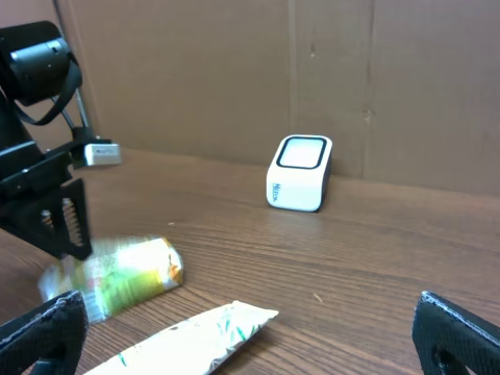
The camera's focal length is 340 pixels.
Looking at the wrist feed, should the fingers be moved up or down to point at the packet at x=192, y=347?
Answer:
down
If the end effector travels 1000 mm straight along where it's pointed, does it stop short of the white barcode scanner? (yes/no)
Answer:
no
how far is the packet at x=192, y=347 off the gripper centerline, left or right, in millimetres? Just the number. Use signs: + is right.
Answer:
-46
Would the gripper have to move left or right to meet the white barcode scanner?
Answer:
right
